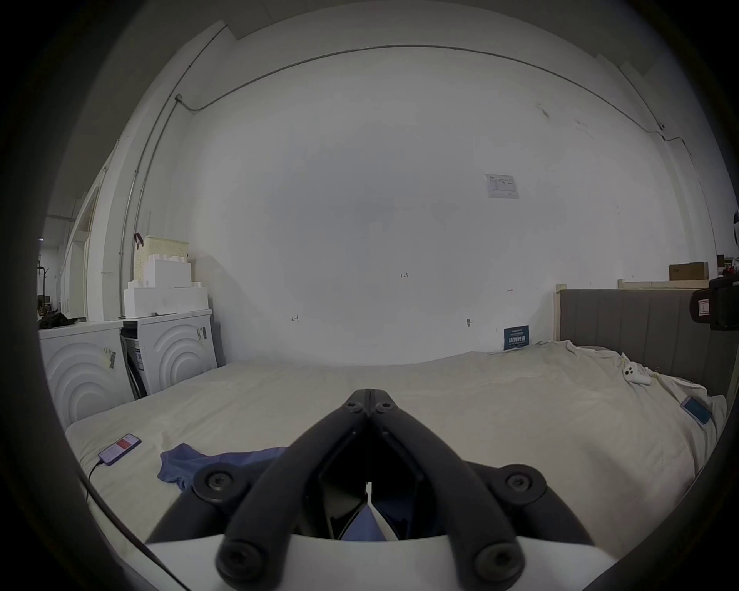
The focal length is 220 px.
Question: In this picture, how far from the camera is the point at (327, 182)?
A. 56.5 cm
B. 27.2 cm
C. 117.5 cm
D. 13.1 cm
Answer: C.

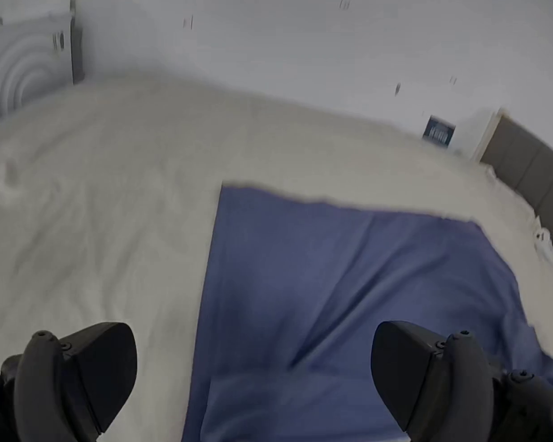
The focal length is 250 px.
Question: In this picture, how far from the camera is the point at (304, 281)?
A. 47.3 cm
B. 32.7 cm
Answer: B.

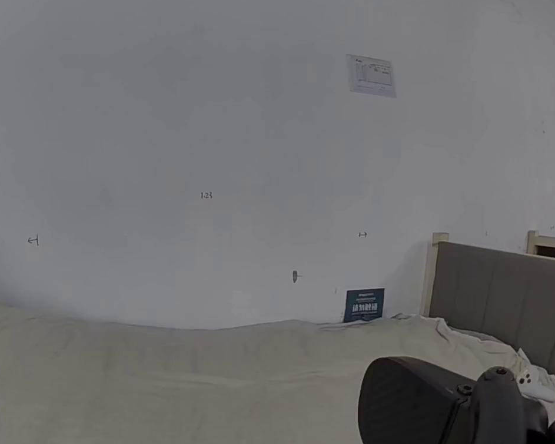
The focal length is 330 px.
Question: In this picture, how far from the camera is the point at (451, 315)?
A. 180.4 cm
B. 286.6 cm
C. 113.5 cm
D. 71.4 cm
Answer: C.

